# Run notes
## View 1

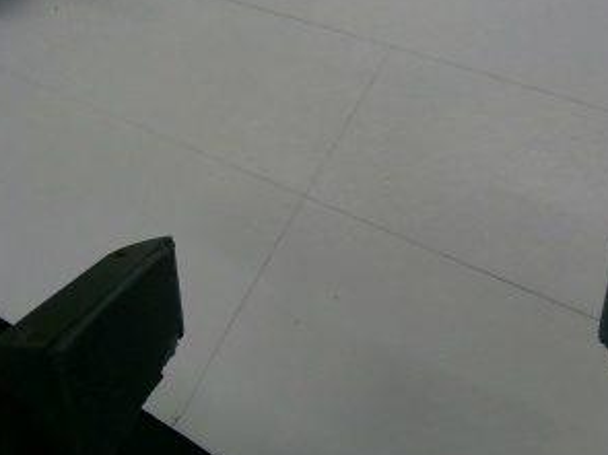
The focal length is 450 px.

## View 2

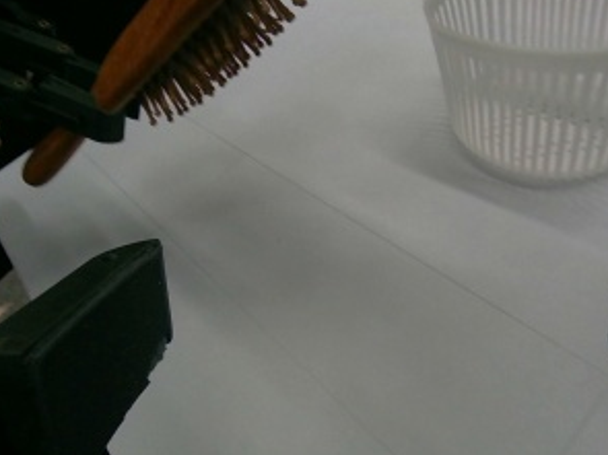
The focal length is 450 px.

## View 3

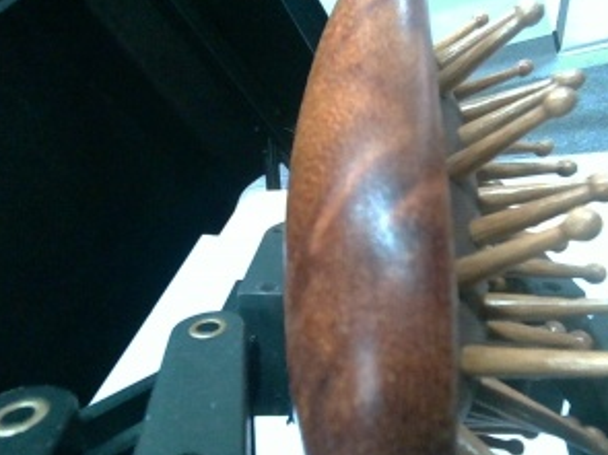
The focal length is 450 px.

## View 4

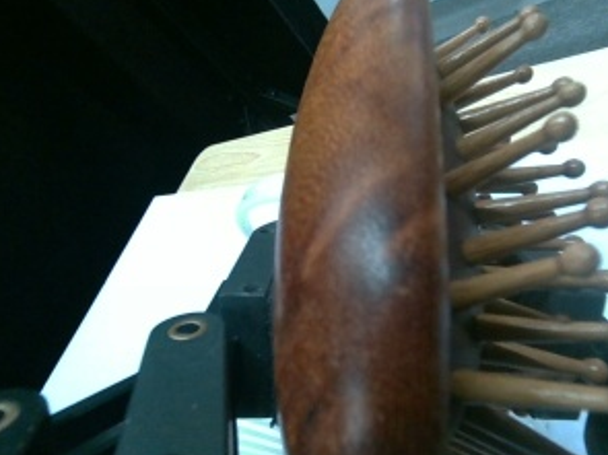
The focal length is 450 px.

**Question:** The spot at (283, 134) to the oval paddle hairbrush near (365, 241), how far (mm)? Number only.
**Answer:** 495

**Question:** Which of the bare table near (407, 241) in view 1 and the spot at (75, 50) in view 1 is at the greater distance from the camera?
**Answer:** spot at (75, 50) in view 1

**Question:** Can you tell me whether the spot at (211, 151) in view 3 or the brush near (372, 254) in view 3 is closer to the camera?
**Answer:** brush near (372, 254) in view 3

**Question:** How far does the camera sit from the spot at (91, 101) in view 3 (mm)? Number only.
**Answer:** 1205

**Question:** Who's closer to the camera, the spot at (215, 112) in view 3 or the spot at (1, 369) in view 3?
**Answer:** spot at (1, 369) in view 3

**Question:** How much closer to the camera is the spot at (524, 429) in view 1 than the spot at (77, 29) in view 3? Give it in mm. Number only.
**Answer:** 1020

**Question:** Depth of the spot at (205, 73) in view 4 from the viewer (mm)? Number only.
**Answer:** 1422

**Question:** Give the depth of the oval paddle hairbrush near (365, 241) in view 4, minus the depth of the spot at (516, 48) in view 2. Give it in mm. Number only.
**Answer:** -149

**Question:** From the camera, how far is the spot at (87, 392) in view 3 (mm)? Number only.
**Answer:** 1266

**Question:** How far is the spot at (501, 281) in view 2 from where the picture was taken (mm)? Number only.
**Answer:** 238

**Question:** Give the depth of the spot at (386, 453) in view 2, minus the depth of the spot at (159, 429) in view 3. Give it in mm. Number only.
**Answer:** 151

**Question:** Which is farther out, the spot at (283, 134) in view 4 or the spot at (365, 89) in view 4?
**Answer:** spot at (283, 134) in view 4

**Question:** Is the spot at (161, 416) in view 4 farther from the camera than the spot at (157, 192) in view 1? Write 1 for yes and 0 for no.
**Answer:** 0

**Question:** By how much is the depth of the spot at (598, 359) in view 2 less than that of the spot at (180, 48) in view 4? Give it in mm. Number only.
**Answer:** 1167

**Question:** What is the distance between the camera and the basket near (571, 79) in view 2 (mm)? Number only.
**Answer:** 198

